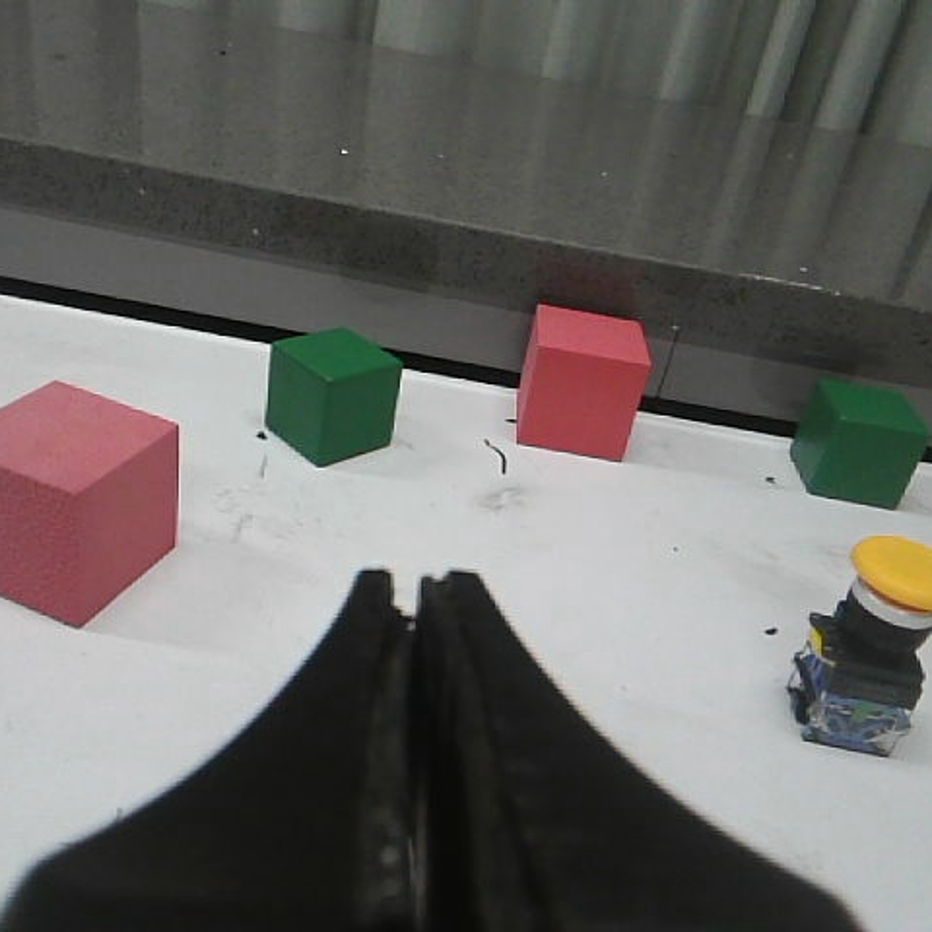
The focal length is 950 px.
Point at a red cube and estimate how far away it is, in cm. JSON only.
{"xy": [59, 484], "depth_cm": 32.1}
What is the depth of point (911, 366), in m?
0.549
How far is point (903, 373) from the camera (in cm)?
55.2
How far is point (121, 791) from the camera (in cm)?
28.9
